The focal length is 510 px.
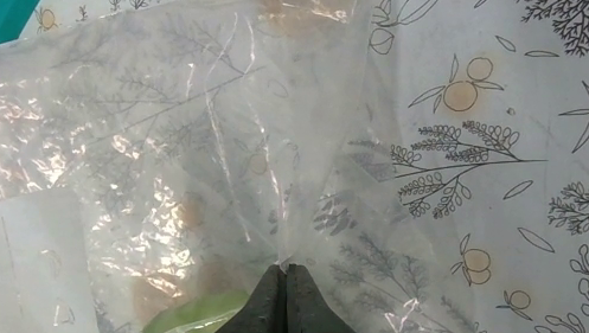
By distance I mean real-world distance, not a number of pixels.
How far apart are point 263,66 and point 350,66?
39 mm

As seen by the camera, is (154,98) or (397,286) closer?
(397,286)

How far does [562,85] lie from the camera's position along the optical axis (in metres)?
0.17

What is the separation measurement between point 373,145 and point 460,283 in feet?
0.20

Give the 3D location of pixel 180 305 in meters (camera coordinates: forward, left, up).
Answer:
(0.255, 0.058, -0.071)

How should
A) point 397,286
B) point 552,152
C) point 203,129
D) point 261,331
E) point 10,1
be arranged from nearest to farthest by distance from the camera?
1. point 261,331
2. point 552,152
3. point 397,286
4. point 203,129
5. point 10,1

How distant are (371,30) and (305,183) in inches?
2.59

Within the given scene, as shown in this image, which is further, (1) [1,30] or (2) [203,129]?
(1) [1,30]

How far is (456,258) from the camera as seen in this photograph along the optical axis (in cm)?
19.1

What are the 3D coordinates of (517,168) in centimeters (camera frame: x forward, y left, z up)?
(17.8, -7.7, -0.1)

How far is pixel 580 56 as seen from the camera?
167 millimetres

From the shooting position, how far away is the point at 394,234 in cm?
20.1

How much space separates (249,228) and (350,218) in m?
0.05

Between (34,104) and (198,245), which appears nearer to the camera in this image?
(198,245)

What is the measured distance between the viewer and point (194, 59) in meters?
0.24

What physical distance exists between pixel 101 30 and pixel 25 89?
72 mm

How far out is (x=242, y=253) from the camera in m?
0.23

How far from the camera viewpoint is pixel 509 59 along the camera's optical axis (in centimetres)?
17.7

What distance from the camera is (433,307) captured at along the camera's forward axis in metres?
0.20

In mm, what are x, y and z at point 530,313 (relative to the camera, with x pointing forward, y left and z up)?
(180, -85, -53)

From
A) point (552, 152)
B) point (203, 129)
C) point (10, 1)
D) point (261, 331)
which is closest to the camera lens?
point (261, 331)

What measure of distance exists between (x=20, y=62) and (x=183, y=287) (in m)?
0.16

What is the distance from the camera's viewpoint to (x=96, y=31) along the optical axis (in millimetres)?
263
